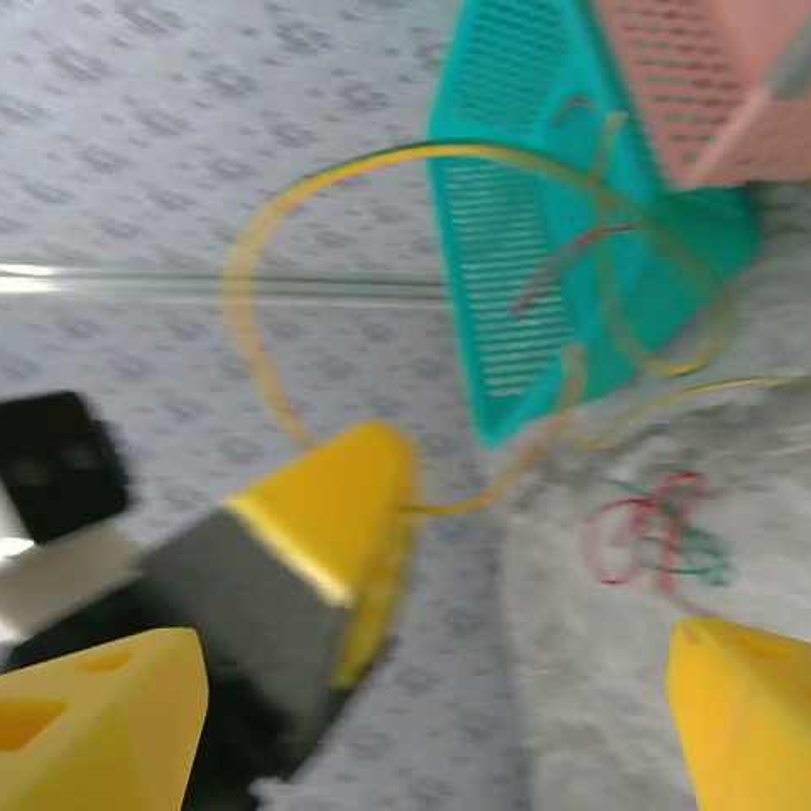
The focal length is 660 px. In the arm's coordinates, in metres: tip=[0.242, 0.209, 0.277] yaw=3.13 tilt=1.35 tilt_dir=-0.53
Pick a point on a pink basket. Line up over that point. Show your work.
Pink basket: at (723, 88)
Where the gripper would land: right of the image
Error right in the image: about -0.208 m
Error up in the image: about 0.226 m
Image right, in the arm's axes = (cos(yaw), sin(yaw)) = (cos(3.13), sin(3.13)) = (-1.000, 0.012)
Image up, in the arm's axes = (-sin(yaw), cos(yaw)) = (-0.012, -1.000)
Move = error right * image right + error up * image up = -0.208 * (-1.000, 0.012) + 0.226 * (-0.012, -1.000) = (0.205, -0.228) m
New position = tip + move = (0.242, 0.209) + (0.205, -0.228) = (0.447, -0.019) m
Distance to move = sqrt(0.205^2 + (-0.228)^2) = 0.307 m
Lined up before the move (within 0.02 m)? 0.307 >= 0.02, so no
